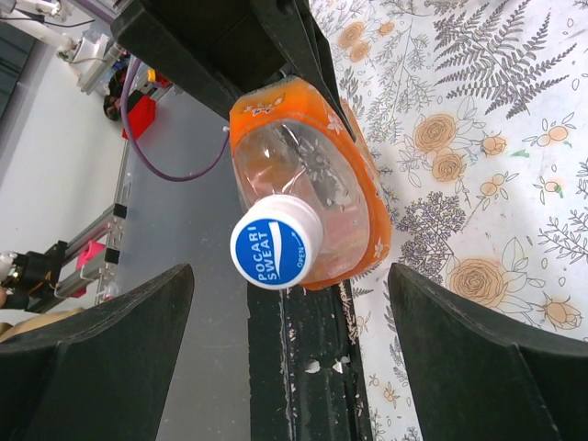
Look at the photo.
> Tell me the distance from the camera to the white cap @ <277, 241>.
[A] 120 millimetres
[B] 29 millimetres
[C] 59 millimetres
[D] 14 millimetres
[A] 120 millimetres
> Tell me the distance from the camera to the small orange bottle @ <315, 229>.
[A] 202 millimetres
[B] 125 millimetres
[B] 125 millimetres
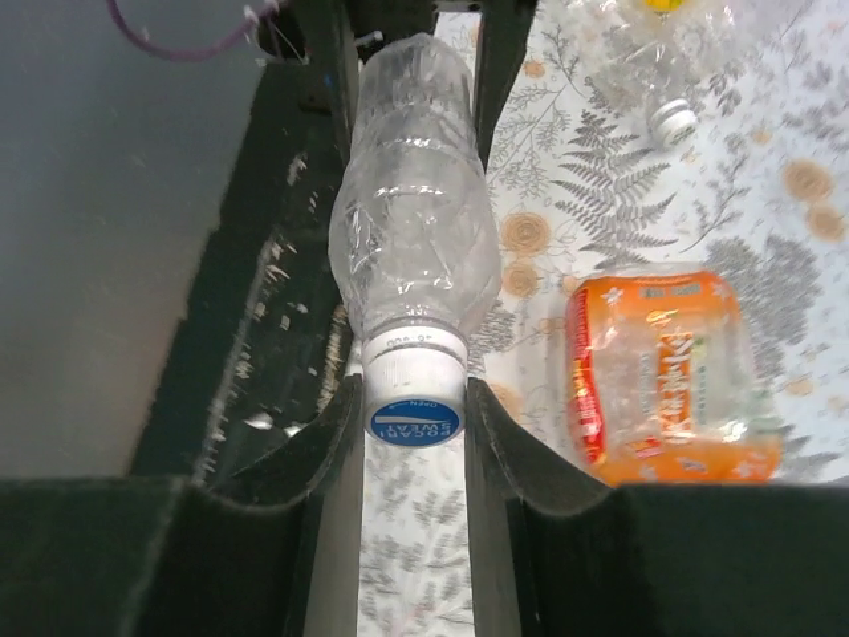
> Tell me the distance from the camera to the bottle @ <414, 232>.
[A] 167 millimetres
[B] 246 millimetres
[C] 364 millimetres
[A] 167 millimetres
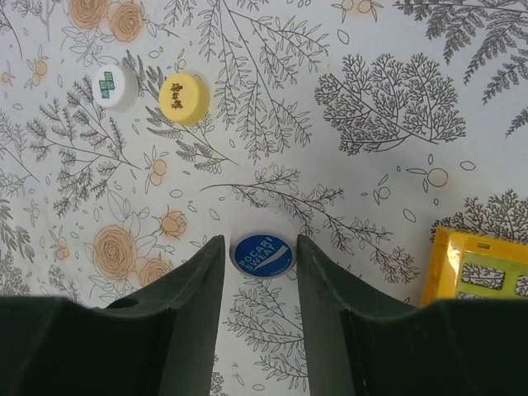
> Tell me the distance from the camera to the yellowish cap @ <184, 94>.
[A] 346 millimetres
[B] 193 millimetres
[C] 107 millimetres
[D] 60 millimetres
[B] 193 millimetres
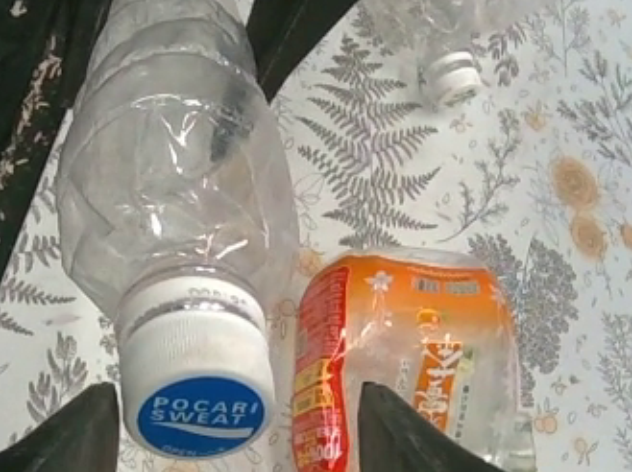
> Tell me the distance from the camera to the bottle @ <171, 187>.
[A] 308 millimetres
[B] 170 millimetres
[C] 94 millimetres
[B] 170 millimetres
